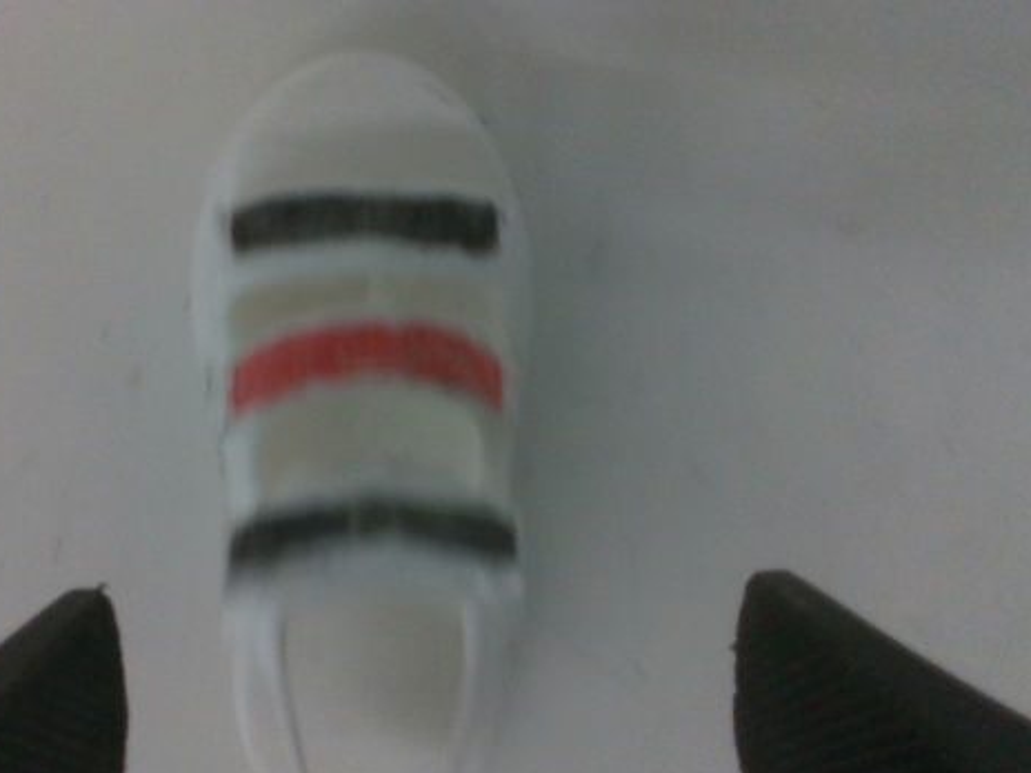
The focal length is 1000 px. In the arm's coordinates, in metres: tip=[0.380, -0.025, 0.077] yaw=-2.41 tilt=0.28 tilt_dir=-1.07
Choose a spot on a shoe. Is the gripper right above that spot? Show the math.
Shoe: pixel (361, 400)
Where the gripper would land: (419, 579)
Offset right in the image ≈ -0.008 m
Offset up in the image ≈ 0.026 m
Image right, in the arm's axes = (cos(yaw), sin(yaw)) = (cos(-2.41), sin(-2.41)) = (-0.744, -0.668)
Image up, in the arm's axes = (-sin(yaw), cos(yaw)) = (0.668, -0.744)
Move = offset right × image right + offset up × image up = -0.008 × (-0.744, -0.668) + 0.026 × (0.668, -0.744) = (0.023, -0.014) m
Target = tip + move = (0.380, -0.025) + (0.023, -0.014) = (0.403, -0.039) m
Distance to move = √(0.023² + (-0.014)²) = 0.027 m
Lined up (within 0.02 m)? 0.027 ≥ 0.02, so no
